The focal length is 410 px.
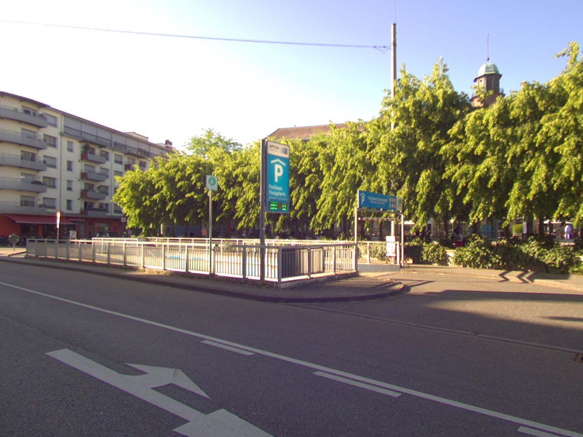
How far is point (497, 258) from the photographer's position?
1506cm

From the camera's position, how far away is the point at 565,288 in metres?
10.9

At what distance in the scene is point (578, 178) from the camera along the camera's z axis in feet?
42.2

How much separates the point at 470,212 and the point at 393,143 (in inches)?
205

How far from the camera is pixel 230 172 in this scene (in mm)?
28183

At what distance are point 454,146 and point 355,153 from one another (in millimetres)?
5682

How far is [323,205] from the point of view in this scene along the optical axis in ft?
71.1

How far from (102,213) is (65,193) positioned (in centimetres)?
665

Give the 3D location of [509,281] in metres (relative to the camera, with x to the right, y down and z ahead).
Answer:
(6.84, 1.92, 12.90)

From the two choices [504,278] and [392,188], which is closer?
[504,278]

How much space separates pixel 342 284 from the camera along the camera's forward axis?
37.9 ft

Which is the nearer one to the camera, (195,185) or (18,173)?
(195,185)

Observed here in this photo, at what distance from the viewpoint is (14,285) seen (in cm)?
1173

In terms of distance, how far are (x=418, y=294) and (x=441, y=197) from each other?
303 inches

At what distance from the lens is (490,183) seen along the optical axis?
15.0 meters

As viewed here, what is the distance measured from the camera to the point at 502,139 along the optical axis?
47.4 feet

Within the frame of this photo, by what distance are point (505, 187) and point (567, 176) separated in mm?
1973

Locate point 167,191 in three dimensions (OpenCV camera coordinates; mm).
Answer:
(-9392, -1980, 30645)

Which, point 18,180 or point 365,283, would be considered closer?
point 365,283

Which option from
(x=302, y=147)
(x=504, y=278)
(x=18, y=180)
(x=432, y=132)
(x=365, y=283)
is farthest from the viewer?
(x=18, y=180)

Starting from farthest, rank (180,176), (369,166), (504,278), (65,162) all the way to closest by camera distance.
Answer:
(65,162)
(180,176)
(369,166)
(504,278)

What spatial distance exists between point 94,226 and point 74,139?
13159 mm

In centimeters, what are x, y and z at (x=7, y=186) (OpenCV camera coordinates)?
(-3446, -382, 4875)
